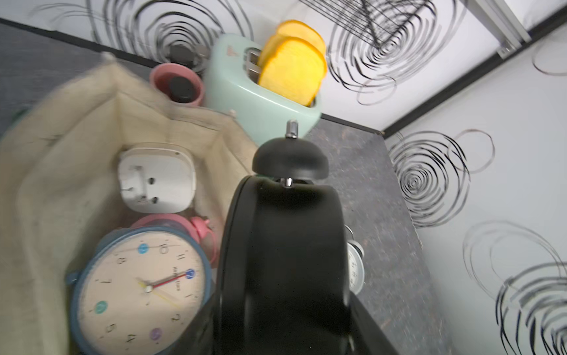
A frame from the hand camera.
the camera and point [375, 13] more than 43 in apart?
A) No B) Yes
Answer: A)
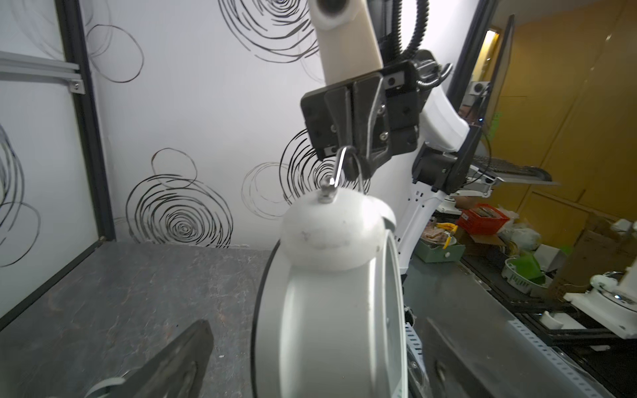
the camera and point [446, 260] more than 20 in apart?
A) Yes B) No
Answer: A)
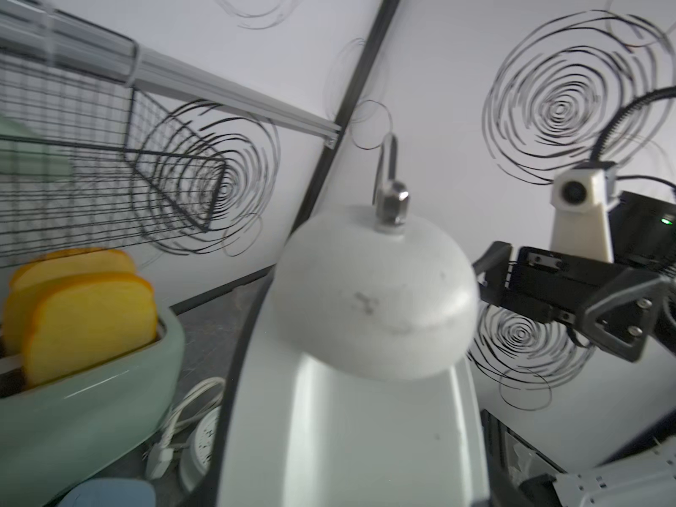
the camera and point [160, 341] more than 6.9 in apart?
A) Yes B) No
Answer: A)
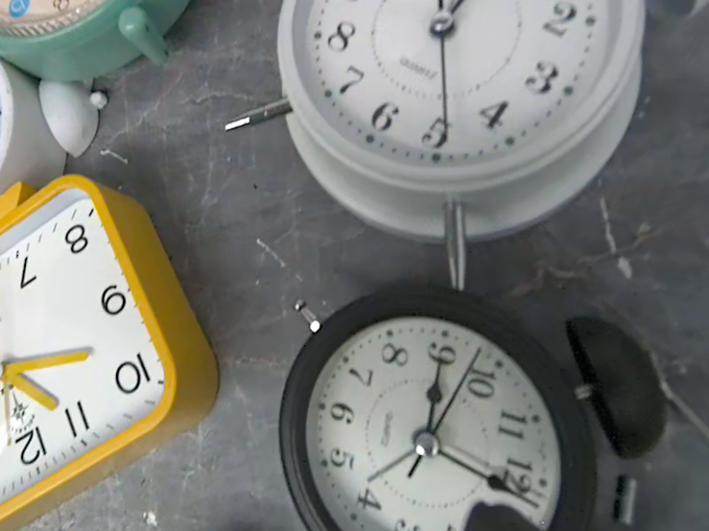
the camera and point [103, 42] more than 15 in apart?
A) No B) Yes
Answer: A)
